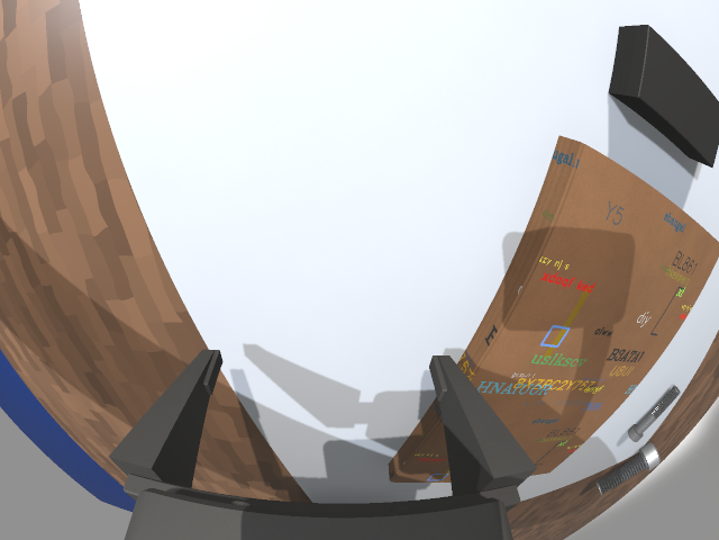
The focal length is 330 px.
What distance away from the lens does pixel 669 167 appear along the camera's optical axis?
0.092 meters

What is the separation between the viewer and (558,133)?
0.088 meters

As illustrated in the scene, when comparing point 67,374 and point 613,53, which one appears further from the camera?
point 67,374

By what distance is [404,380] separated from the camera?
140 mm

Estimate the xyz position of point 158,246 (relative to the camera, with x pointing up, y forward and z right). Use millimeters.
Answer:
(8, 103, -72)

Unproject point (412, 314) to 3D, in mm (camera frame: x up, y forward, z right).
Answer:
(-16, 121, 20)

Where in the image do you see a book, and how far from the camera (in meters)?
[575,312], 0.109 meters

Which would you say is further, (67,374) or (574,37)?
(67,374)

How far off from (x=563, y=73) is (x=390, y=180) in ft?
0.229

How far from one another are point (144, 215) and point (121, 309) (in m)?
0.051

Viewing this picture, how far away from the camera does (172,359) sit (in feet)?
0.431

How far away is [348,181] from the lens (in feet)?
0.314

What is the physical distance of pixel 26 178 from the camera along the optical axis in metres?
0.082

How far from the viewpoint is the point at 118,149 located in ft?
0.274

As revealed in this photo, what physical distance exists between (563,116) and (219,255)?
0.126 meters

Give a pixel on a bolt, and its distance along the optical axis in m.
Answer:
[653, 415], 0.180 m

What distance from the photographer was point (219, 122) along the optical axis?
3.30 inches

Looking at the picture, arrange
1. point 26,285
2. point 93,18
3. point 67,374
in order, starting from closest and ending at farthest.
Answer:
point 93,18 < point 26,285 < point 67,374

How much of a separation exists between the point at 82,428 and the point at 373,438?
236 mm
